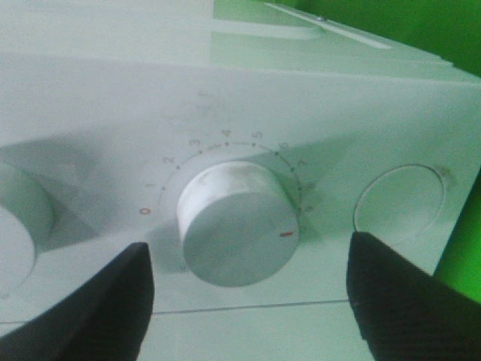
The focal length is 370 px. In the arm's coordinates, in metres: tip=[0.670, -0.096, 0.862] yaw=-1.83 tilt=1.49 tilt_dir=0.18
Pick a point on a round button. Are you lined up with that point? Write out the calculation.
Round button: pixel (397, 204)
Where the gripper would land if lowered vertically: (241, 264)
Gap right in the image ≈ 0.014 m
Gap up in the image ≈ 0.022 m
Image right, in the arm's axes = (cos(yaw), sin(yaw)) = (cos(-1.83), sin(-1.83)) = (-0.256, -0.967)
Image up, in the arm's axes = (-sin(yaw), cos(yaw)) = (0.967, -0.256)
Move = gap right × image right + gap up × image up = 0.014 × (-0.256, -0.967) + 0.022 × (0.967, -0.256) = (0.018, -0.019) m
Goal = tip + move = (0.670, -0.096) + (0.018, -0.019) = (0.688, -0.115) m
Distance to move = √(0.018² + (-0.019)²) = 0.026 m
Lined up (within 0.02 m)? 0.026 ≥ 0.02, so no
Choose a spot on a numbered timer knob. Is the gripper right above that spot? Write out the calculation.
Numbered timer knob: pixel (237, 221)
Where the gripper would land if lowered vertically: (241, 264)
Gap right in the image ≈ 0.019 m
Gap up in the image ≈ 0.003 m
Image right, in the arm's axes = (cos(yaw), sin(yaw)) = (cos(-1.83), sin(-1.83)) = (-0.256, -0.967)
Image up, in the arm's axes = (-sin(yaw), cos(yaw)) = (0.967, -0.256)
Move = gap right × image right + gap up × image up = 0.019 × (-0.256, -0.967) + 0.003 × (0.967, -0.256) = (-0.002, -0.019) m
Goal = tip + move = (0.670, -0.096) + (-0.002, -0.019) = (0.668, -0.115) m
Distance to move = √((-0.002)² + (-0.019)²) = 0.019 m
Lined up (within 0.02 m)? 0.019 < 0.02, so yes
